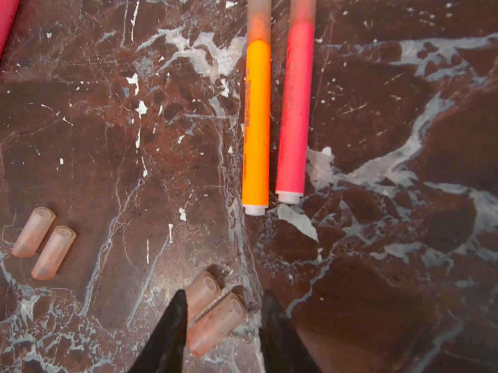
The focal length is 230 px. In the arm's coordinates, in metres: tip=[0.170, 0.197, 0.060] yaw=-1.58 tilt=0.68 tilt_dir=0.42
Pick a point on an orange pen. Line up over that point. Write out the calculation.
Orange pen: pixel (258, 58)
Spot straight below the gripper: (245, 267)
Error right in the picture: about 0.014 m
Error up in the picture: about 0.119 m
Picture right, in the arm's axes = (cos(yaw), sin(yaw)) = (cos(-1.58), sin(-1.58)) = (-0.009, -1.000)
Picture up, in the arm's axes = (-sin(yaw), cos(yaw)) = (1.000, -0.009)
Move = error right * picture right + error up * picture up = 0.014 * (-0.009, -1.000) + 0.119 * (1.000, -0.009) = (0.119, -0.015) m
New position = tip + move = (0.170, 0.197) + (0.119, -0.015) = (0.289, 0.182) m
Distance to move = sqrt(0.119^2 + (-0.015)^2) = 0.120 m
Lined up before the move (within 0.02 m)? 0.120 >= 0.02, so no
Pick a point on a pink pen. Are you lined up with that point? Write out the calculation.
Pink pen: pixel (290, 185)
Spot straight below the gripper: (245, 267)
Error right in the picture: about 0.030 m
Error up in the picture: about 0.045 m
Picture right, in the arm's axes = (cos(yaw), sin(yaw)) = (cos(-1.58), sin(-1.58)) = (-0.009, -1.000)
Picture up, in the arm's axes = (-sin(yaw), cos(yaw)) = (1.000, -0.009)
Move = error right * picture right + error up * picture up = 0.030 * (-0.009, -1.000) + 0.045 * (1.000, -0.009) = (0.045, -0.030) m
New position = tip + move = (0.170, 0.197) + (0.045, -0.030) = (0.215, 0.167) m
Distance to move = sqrt(0.045^2 + (-0.030)^2) = 0.054 m
Lined up (within 0.02 m)? 0.054 >= 0.02, so no
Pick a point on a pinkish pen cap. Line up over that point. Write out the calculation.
Pinkish pen cap: pixel (41, 217)
Spot straight below the gripper: (245, 267)
Error right in the picture: about -0.156 m
Error up in the picture: about 0.028 m
Picture right, in the arm's axes = (cos(yaw), sin(yaw)) = (cos(-1.58), sin(-1.58)) = (-0.009, -1.000)
Picture up, in the arm's axes = (-sin(yaw), cos(yaw)) = (1.000, -0.009)
Move = error right * picture right + error up * picture up = -0.156 * (-0.009, -1.000) + 0.028 * (1.000, -0.009) = (0.029, 0.156) m
New position = tip + move = (0.170, 0.197) + (0.029, 0.156) = (0.199, 0.353) m
Distance to move = sqrt(0.029^2 + 0.156^2) = 0.159 m
Lined up before the move (within 0.02 m)? 0.159 >= 0.02, so no
